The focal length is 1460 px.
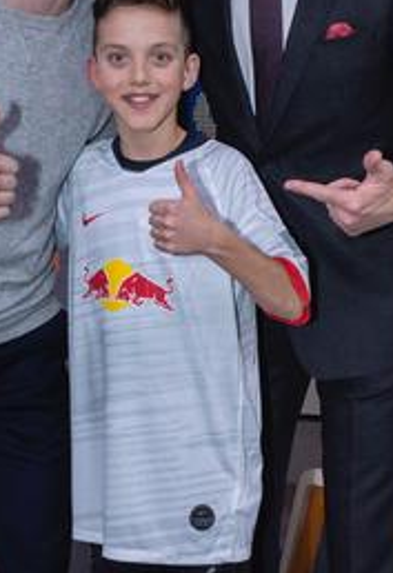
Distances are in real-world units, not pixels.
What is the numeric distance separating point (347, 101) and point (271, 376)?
436mm

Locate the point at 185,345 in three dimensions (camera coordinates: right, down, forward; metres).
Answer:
(-0.01, 0.08, 1.95)

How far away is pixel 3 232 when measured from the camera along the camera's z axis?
6.46ft

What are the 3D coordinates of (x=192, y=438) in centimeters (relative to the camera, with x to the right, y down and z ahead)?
(-1, 20, 195)

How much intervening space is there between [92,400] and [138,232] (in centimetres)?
25

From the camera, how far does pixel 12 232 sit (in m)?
1.98

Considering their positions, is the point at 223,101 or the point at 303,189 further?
the point at 223,101

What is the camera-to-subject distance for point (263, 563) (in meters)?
2.23

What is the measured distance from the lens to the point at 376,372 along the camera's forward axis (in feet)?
6.79

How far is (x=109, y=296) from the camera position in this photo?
1.95 metres

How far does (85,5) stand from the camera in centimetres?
204

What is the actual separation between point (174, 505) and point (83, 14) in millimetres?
685

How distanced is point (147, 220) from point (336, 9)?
0.39m

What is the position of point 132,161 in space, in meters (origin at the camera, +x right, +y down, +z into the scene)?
(-0.09, -0.17, 1.98)

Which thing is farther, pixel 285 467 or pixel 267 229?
pixel 285 467

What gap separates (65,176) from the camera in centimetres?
204

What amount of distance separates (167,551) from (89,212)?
47cm

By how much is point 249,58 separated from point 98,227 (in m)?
0.35

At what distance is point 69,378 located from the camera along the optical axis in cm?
212

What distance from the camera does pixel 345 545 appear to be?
6.92ft
